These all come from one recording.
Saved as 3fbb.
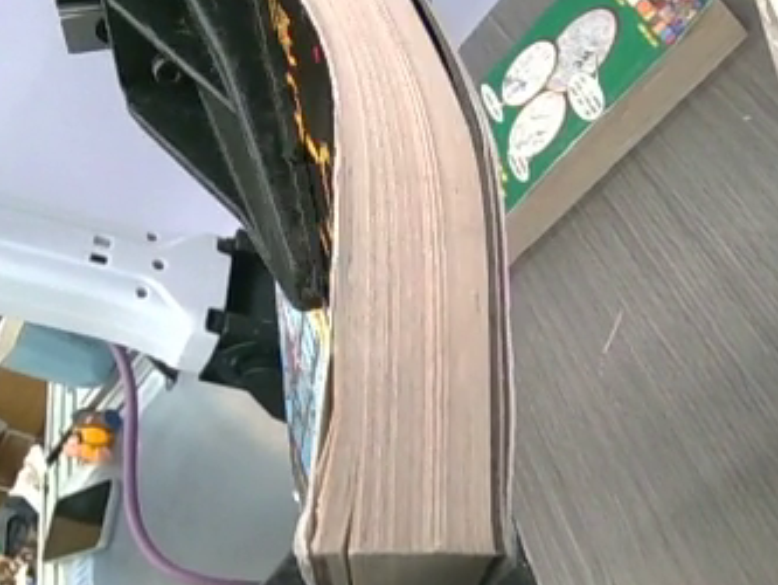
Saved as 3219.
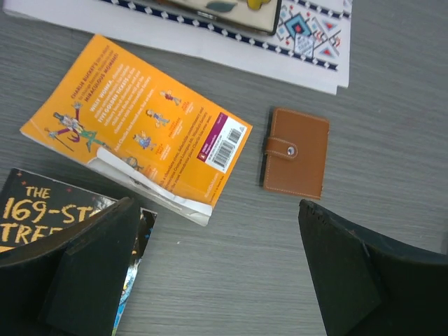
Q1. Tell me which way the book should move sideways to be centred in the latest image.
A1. right

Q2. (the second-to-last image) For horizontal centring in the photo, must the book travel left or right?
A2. left

